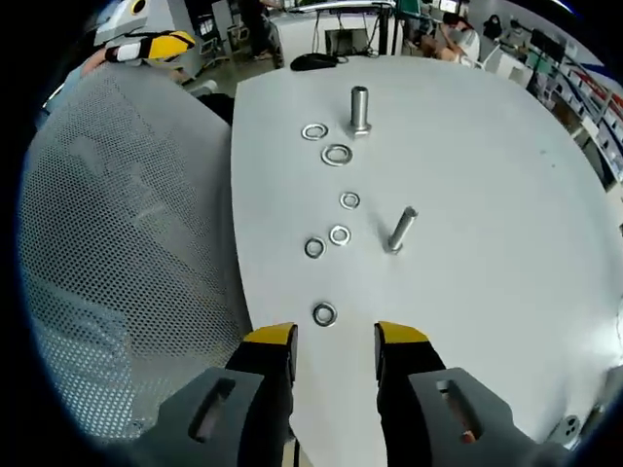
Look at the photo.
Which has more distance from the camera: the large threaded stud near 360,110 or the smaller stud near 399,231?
The large threaded stud
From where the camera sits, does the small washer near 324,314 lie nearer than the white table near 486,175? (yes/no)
Yes
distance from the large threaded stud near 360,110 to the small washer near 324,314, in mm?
216 mm
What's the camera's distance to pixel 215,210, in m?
0.239 m
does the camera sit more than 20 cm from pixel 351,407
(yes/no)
No
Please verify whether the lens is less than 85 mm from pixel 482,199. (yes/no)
No
